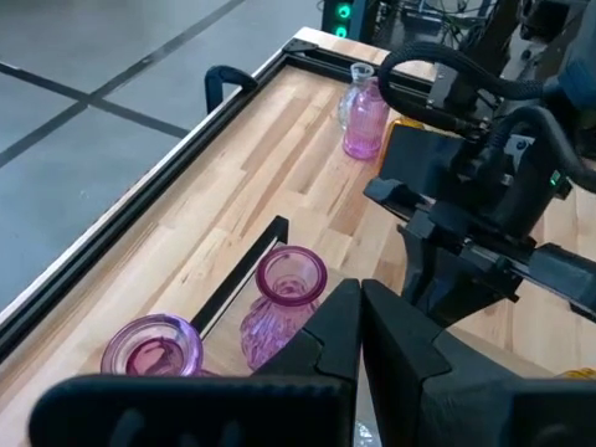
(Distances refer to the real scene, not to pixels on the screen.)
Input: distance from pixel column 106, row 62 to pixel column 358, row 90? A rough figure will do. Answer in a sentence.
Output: I get 2261 mm.
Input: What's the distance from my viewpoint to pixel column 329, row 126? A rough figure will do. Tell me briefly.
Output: About 723 mm from the camera.
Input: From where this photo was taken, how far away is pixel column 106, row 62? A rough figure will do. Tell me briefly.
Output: 2408 mm from the camera.
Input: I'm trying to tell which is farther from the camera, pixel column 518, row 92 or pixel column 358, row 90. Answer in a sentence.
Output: Pixel column 358, row 90 sits farther back.
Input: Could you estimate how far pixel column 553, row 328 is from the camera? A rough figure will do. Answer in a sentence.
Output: I'd estimate 481 mm.
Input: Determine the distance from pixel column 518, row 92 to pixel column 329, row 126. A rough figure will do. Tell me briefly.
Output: approx 525 mm
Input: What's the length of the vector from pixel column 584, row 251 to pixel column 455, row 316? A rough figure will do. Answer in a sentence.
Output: They're about 461 mm apart.
